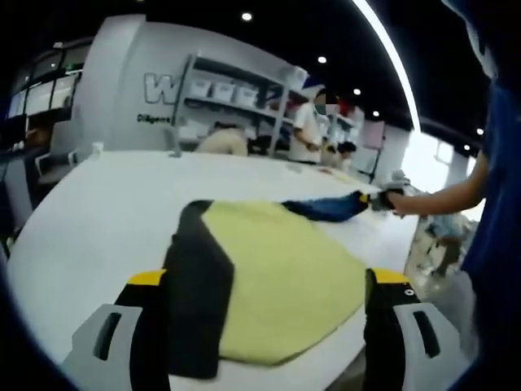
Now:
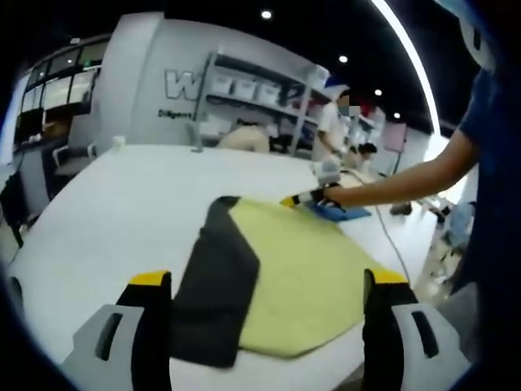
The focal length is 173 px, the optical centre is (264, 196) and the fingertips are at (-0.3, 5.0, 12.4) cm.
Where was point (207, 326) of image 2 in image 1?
[186, 335]
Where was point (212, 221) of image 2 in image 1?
[184, 226]
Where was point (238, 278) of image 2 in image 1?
[213, 284]
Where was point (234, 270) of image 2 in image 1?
[208, 276]
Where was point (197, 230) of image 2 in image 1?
[170, 237]
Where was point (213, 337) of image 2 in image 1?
[192, 347]
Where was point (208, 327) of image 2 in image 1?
[187, 335]
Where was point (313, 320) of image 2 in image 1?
[293, 325]
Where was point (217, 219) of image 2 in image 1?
[189, 224]
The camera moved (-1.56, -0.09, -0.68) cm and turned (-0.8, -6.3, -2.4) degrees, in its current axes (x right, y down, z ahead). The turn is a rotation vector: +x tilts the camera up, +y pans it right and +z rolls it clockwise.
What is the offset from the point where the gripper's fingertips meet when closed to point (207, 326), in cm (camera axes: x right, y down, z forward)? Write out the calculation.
Match in image 1: (186, 335)
Lens distortion: too large to triangulate
Estimated depth ≈ 15.9 cm
Right of the camera ≈ -6.9 cm
Down from the camera ≈ 15.9 cm
Offset = (right, down, depth) - fingertips = (-6.9, 15.9, 15.9) - (-0.3, 5.0, 12.4) = (-6.6, 10.9, 3.5) cm
Between the fingers? no
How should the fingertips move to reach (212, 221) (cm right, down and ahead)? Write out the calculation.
Match in image 1: (184, 226)
Lens distortion: small
With the camera's turn undone = (184, 226) rotated by (0.8, 6.3, 2.4) degrees = (205, 219)
Shift in x = 205 - 212 = -7 px, too small to triangulate
Estimated depth ≈ 35.8 cm
Right of the camera ≈ -11.3 cm
Down from the camera ≈ 5.3 cm
Offset = (right, down, depth) - fingertips = (-11.3, 5.3, 35.8) - (-0.3, 5.0, 12.4) = (-11.0, 0.3, 23.4) cm
Between the fingers? no
